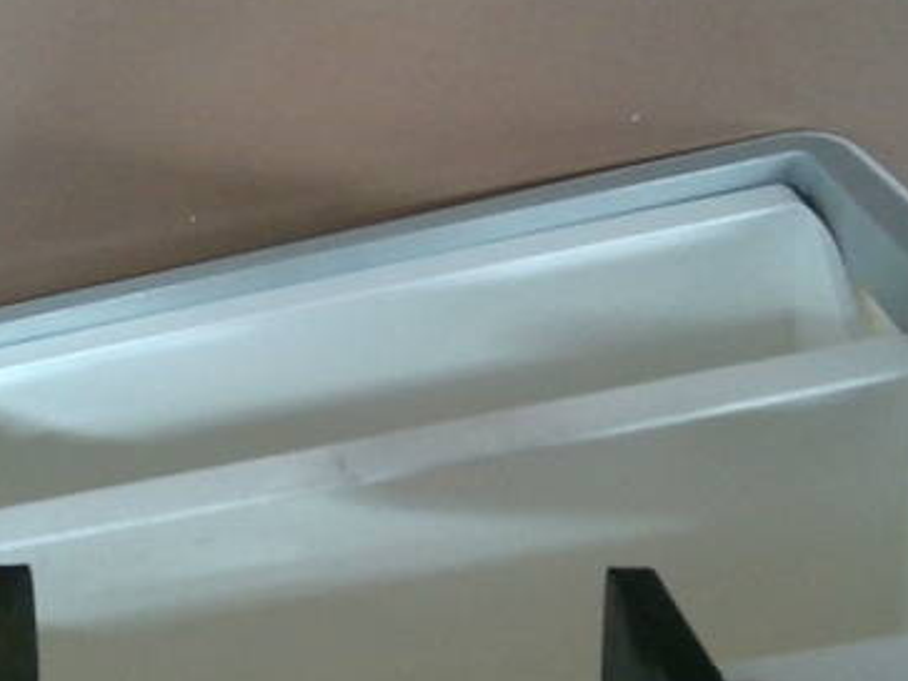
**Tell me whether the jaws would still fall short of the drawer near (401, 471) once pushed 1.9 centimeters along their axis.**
Yep

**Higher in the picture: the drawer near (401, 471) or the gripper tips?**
The drawer near (401, 471)

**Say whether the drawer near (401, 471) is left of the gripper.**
Nope

